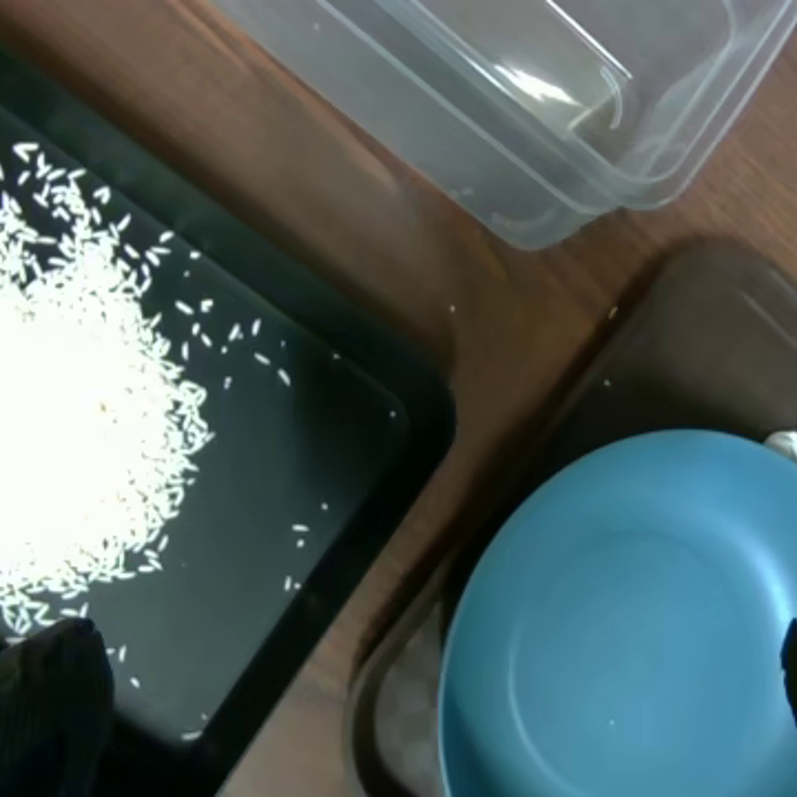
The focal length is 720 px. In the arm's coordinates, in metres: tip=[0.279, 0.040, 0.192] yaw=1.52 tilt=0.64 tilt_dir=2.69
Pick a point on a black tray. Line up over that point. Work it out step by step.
Black tray: at (337, 443)
Spot straight below the gripper: (297, 545)
Error right in the picture ≈ 0.014 m
Error up in the picture ≈ 0.041 m
Picture right, in the arm's axes = (cos(yaw), sin(yaw)) = (cos(1.52), sin(1.52)) = (0.051, 0.999)
Picture up, in the arm's axes = (-sin(yaw), cos(yaw)) = (-0.999, 0.051)
Move = error right × picture right + error up × picture up = 0.014 × (0.051, 0.999) + 0.041 × (-0.999, 0.051) = (-0.040, 0.016) m
Goal = tip + move = (0.279, 0.040) + (-0.040, 0.016) = (0.239, 0.056) m
Distance to move = √((-0.040)² + 0.016²) = 0.043 m
Already lined up (within 0.02 m)? 0.043 ≥ 0.02, so no
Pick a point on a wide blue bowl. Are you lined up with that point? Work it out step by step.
Wide blue bowl: at (682, 543)
Spot straight below the gripper: (297, 545)
Error right in the picture ≈ 0.170 m
Error up in the picture ≈ 0.000 m
Picture right, in the arm's axes = (cos(yaw), sin(yaw)) = (cos(1.52), sin(1.52)) = (0.051, 0.999)
Picture up, in the arm's axes = (-sin(yaw), cos(yaw)) = (-0.999, 0.051)
Move = error right × picture right + error up × picture up = 0.170 × (0.051, 0.999) + 0.000 × (-0.999, 0.051) = (0.009, 0.170) m
Goal = tip + move = (0.279, 0.040) + (0.009, 0.170) = (0.288, 0.210) m
Distance to move = √(0.009² + 0.170²) = 0.170 m
Lined up (within 0.02 m)? 0.170 ≥ 0.02, so no
